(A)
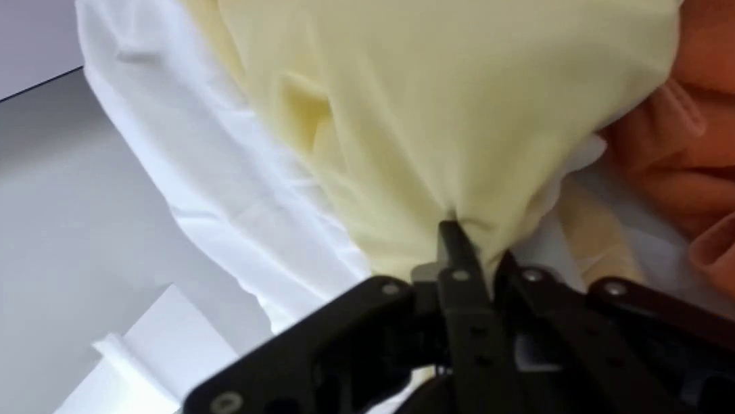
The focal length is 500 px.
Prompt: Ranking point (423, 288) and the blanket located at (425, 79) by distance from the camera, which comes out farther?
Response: blanket located at (425, 79)

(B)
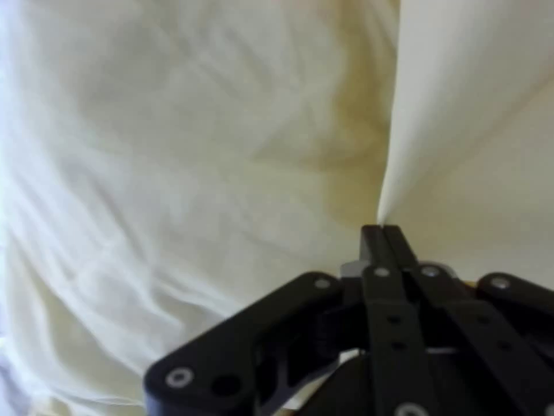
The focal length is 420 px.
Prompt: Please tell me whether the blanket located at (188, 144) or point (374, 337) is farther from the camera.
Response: blanket located at (188, 144)

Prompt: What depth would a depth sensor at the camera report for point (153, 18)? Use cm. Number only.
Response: 26.0

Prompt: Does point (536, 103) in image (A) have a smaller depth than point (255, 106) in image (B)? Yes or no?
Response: Yes

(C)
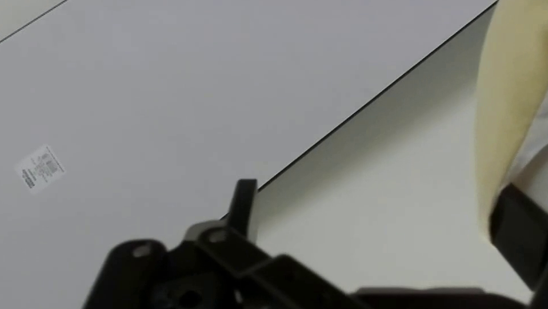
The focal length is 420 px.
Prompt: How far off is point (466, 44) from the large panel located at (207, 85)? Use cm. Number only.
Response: 36.6

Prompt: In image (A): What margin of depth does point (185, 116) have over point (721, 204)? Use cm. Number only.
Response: 10.0

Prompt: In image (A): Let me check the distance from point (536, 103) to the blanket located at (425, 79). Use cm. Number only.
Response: 3.7

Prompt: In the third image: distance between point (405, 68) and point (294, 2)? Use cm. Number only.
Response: 15.9

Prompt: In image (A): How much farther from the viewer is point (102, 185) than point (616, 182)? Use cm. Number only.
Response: 57.5

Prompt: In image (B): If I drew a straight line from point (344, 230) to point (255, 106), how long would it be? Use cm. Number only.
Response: 9.1

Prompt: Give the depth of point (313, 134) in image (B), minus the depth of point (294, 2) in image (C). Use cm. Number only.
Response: -27.0

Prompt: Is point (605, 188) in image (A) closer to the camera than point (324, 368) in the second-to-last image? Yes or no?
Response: No

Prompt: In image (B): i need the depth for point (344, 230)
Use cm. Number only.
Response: 25.3

